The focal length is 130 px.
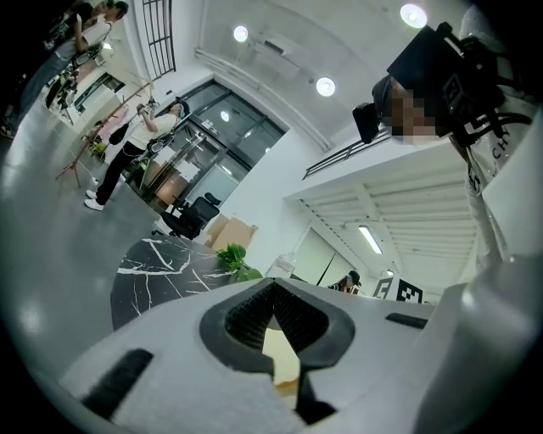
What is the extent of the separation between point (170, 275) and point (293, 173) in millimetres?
3782

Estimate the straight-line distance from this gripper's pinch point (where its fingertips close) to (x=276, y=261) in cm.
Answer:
38.9

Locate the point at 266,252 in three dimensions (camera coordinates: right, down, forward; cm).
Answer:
(-14.5, 92.8, 325.4)

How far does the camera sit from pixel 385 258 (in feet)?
10.32

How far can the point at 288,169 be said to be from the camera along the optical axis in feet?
11.71

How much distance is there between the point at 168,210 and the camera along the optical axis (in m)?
2.14

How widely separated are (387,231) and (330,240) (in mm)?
2001

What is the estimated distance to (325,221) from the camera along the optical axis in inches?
154.08

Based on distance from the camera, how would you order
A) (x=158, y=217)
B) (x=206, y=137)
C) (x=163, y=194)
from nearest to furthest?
(x=158, y=217)
(x=163, y=194)
(x=206, y=137)

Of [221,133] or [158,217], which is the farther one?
[221,133]

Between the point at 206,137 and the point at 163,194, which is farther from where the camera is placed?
the point at 206,137

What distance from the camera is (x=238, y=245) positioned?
0.61m

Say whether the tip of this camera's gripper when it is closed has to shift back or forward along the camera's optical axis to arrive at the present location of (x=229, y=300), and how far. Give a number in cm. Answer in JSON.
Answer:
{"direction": "back", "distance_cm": 4.1}

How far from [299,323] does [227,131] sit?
4.36 meters

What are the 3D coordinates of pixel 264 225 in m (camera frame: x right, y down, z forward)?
(-0.208, 0.240, 3.257)

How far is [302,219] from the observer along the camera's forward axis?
369.2 centimetres

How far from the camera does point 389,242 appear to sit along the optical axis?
95.81 inches

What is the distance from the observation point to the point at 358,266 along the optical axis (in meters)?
4.58

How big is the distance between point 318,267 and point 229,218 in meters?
3.26

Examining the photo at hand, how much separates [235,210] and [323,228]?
110.00 inches

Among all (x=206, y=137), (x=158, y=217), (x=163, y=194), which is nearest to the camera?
(x=158, y=217)

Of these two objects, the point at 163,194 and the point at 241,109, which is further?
the point at 241,109

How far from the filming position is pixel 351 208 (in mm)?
2566

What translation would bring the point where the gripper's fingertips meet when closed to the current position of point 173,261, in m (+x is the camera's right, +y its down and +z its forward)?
(-0.237, 0.051, 0.135)

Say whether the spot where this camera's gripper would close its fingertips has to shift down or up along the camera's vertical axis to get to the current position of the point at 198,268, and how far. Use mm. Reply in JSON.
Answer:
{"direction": "down", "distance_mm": 88}

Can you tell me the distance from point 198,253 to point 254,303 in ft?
1.38

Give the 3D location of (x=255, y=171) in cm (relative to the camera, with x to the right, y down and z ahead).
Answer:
(-43.8, -118.7, 325.5)
